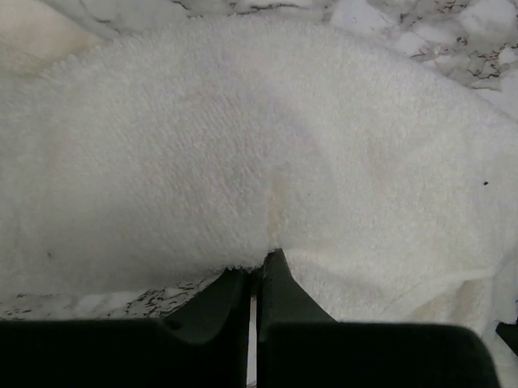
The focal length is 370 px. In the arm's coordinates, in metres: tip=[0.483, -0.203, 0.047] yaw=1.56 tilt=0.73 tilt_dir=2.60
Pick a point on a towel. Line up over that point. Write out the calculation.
Towel: at (231, 138)
Going straight down, the gripper lands at: (244, 242)
Offset right in the image ~ -0.008 m
Offset up in the image ~ 0.046 m
Image right, in the arm's axes = (cos(yaw), sin(yaw)) = (cos(1.56), sin(1.56)) = (0.011, 1.000)
Image up, in the arm's axes = (-sin(yaw), cos(yaw)) = (-1.000, 0.011)
Move = offset right * image right + offset up * image up = -0.008 * (0.011, 1.000) + 0.046 * (-1.000, 0.011) = (-0.046, -0.007) m
New position = tip + move = (0.483, -0.203) + (-0.046, -0.007) = (0.437, -0.210) m
Length of the move = sqrt((-0.046)**2 + (-0.007)**2) = 0.047 m
Already lined up (within 0.02 m)? 0.047 >= 0.02, so no
